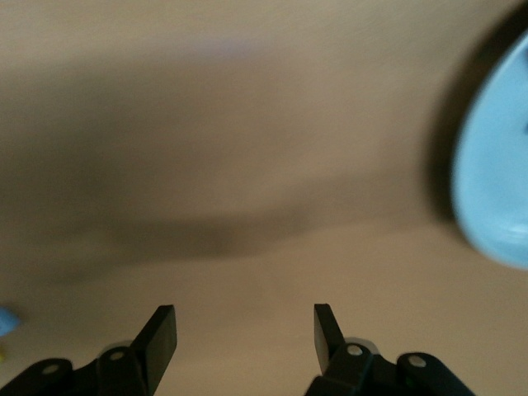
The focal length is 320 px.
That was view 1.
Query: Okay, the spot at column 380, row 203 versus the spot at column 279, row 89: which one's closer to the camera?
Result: spot at column 279, row 89
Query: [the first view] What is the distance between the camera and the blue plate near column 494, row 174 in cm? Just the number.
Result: 21.7
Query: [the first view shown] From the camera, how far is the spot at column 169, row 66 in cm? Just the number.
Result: 18.2
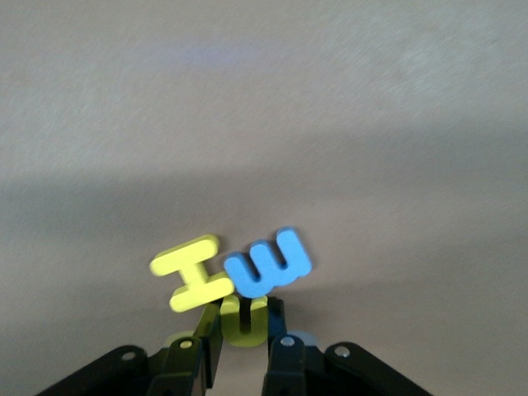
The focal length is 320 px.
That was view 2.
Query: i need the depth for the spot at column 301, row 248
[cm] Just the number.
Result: 14.7
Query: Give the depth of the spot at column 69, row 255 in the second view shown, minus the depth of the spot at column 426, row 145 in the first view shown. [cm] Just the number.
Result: -5.4
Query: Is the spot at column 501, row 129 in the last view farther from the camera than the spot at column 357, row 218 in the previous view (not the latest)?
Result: no
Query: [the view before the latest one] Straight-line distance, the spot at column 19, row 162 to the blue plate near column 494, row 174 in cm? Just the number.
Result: 31.4
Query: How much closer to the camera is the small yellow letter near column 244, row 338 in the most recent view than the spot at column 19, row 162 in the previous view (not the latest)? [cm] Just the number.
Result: 5.2
